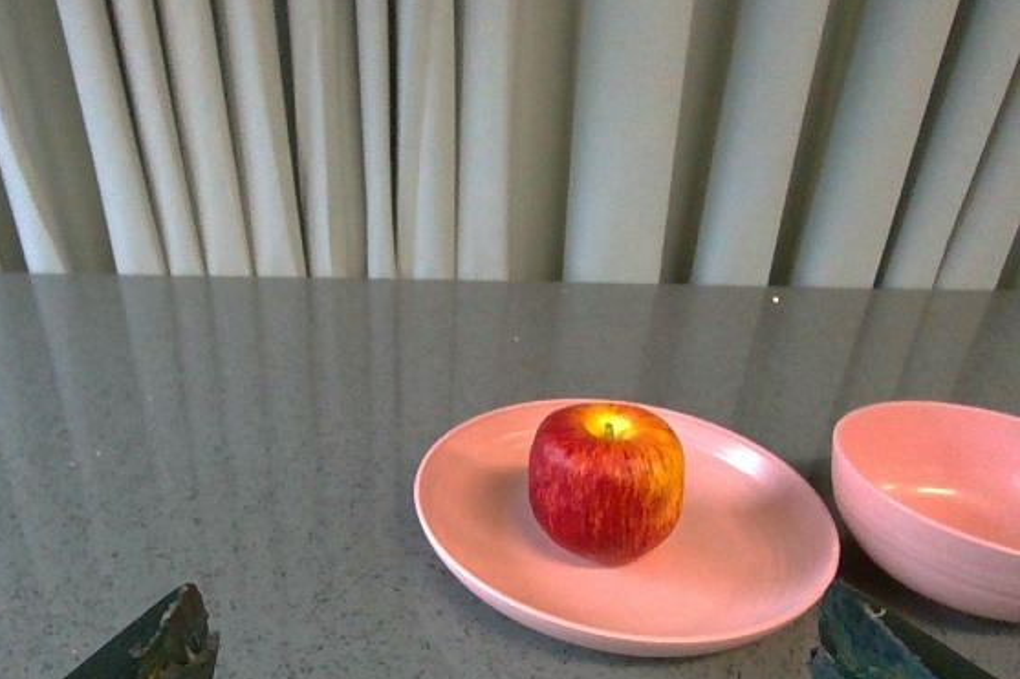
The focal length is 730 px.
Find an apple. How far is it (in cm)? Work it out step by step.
Pixel: (607, 462)
Edge pixels: (606, 403), (606, 564)
Size in pixels = 564 - 403 = 161 px
Physical size ≈ 7.3 cm
Depth = focal length * physical size / size in pixels = 730 * 7.3 / 161 = 33.1 cm
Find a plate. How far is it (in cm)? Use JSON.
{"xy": [746, 562], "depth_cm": 34.1}
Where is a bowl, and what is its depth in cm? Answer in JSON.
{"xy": [923, 471], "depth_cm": 37.8}
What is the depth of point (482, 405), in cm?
49.0
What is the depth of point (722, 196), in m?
0.696
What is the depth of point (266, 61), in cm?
62.6
